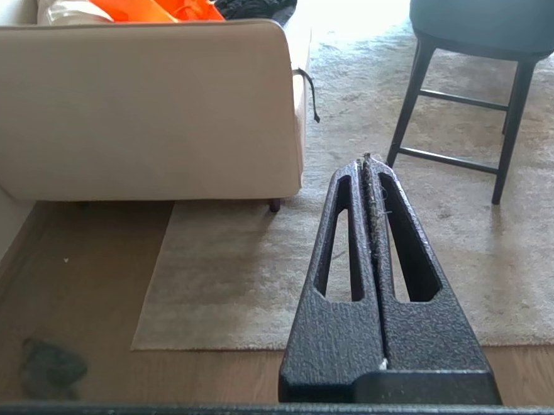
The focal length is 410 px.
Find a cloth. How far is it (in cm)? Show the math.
Pixel: (48, 368)
Edges: (21, 367), (87, 373)
Size in pixels = √((87 − 21)² + (373 − 367)²) = 66 px
Actual size ≈ 17.0 cm
Depth = focal length × actual size ÷ size in pixels = 410 × 17.0 ÷ 66 = 105.6 cm
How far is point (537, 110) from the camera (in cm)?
161.9
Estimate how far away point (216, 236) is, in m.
1.250
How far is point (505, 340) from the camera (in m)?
1.035
